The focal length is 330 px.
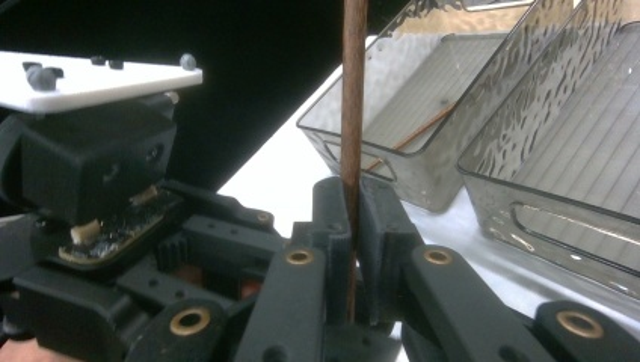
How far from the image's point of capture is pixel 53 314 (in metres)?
0.096

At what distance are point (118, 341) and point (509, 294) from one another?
0.219 meters

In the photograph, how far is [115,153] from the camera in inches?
4.32

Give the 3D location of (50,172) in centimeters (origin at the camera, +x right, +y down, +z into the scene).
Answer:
(-8.0, -0.3, 9.6)

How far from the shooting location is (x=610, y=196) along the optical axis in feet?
0.717

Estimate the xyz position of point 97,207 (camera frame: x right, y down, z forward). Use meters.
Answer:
(-0.076, 0.009, 0.112)

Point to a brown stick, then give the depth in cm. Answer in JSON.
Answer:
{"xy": [352, 91], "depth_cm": 8.5}

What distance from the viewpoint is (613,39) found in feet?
0.980

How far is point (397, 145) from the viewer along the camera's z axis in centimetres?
34.6

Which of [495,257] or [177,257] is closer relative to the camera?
[177,257]

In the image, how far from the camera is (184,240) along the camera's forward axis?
135 mm

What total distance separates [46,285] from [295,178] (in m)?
0.315

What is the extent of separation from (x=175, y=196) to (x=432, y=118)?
28.3 cm

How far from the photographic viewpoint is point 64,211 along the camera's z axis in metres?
0.103

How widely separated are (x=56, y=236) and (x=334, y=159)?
0.253 meters

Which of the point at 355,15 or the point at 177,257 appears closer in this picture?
the point at 355,15

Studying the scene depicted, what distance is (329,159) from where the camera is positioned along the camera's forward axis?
0.346 m

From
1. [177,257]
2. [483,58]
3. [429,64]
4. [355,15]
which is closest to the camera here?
[355,15]
